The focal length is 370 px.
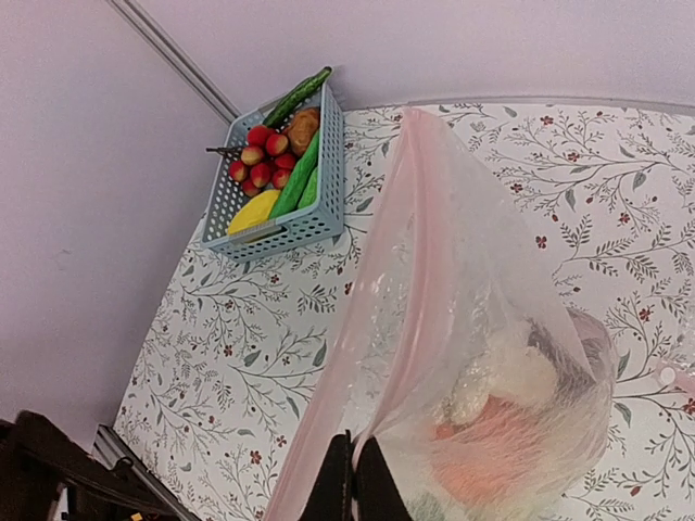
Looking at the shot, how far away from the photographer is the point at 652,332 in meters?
0.27

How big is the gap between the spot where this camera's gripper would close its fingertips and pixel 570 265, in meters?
0.35

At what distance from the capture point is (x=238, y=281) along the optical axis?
0.57 m

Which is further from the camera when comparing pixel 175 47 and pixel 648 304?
pixel 175 47

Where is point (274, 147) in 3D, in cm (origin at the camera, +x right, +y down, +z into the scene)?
(-12.1, -18.1, 57.5)

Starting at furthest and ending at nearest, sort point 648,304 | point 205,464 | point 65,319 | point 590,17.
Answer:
point 65,319, point 205,464, point 590,17, point 648,304

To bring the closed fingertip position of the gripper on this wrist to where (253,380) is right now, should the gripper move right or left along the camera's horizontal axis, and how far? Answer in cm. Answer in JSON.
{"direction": "left", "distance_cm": 12.9}

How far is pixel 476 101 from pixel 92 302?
29.65 inches

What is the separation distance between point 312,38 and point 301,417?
563mm

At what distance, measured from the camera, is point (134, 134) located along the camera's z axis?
0.61m

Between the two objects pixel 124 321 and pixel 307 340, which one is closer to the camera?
pixel 307 340

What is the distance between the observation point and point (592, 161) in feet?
1.25

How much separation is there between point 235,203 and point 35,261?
0.38 meters

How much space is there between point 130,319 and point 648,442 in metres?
0.82

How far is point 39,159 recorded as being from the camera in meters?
0.46

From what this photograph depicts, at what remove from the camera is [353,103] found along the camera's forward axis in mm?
648

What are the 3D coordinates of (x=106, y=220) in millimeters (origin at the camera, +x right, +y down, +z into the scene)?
(-450, -71, 586)

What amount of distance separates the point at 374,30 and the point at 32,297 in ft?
2.34

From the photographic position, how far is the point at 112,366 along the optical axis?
0.61m

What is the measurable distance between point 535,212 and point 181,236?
2.182ft

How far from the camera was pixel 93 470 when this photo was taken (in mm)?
128

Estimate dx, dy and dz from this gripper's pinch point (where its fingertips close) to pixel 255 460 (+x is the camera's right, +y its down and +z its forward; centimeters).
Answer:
(-11.9, 20.2, 31.6)

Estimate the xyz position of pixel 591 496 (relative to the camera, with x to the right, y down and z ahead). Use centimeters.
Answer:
(22.0, 21.6, 23.7)

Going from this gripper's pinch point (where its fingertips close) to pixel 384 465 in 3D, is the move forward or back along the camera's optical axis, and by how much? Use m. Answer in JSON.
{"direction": "back", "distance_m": 0.018}

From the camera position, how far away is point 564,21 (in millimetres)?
353

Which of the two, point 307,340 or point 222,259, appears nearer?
point 307,340

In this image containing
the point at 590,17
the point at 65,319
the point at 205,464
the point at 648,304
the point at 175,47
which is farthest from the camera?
the point at 175,47
